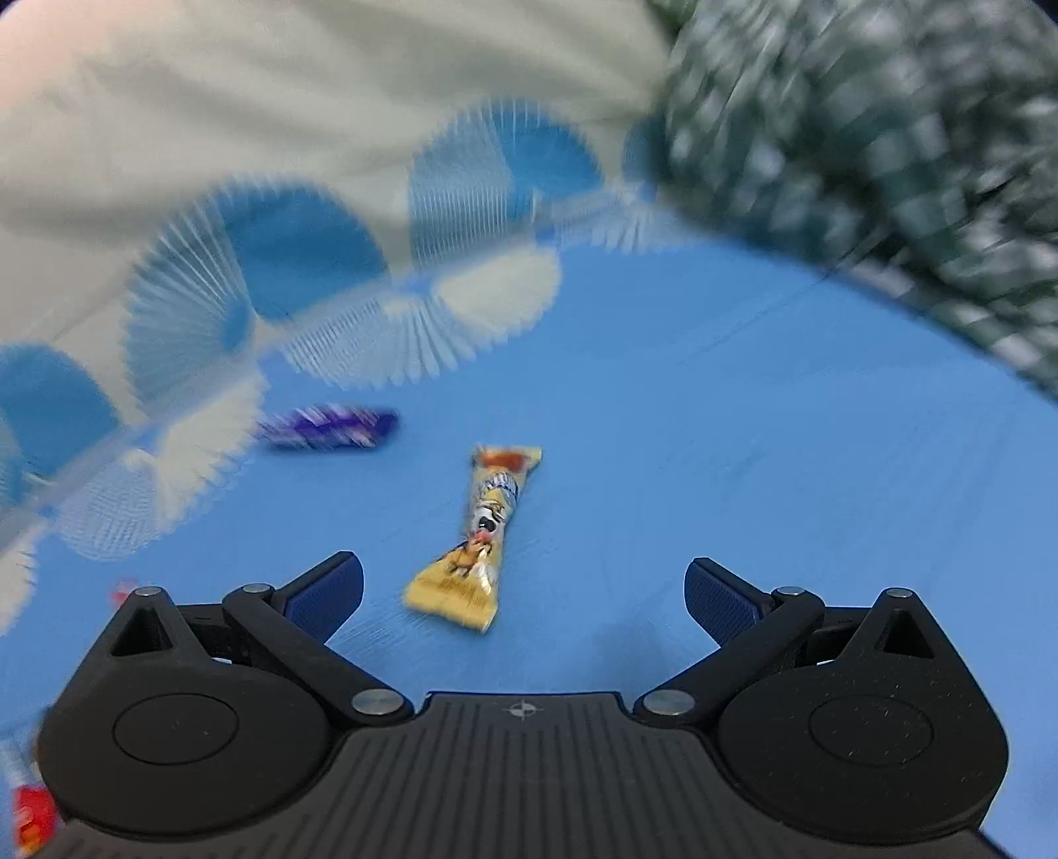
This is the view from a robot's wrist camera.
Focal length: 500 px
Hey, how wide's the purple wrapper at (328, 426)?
approx. 1.2 in
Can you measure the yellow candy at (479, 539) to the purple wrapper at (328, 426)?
approx. 6.2 in
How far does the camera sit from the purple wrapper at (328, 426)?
approx. 12.6 in
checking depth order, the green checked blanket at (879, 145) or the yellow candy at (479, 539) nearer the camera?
the yellow candy
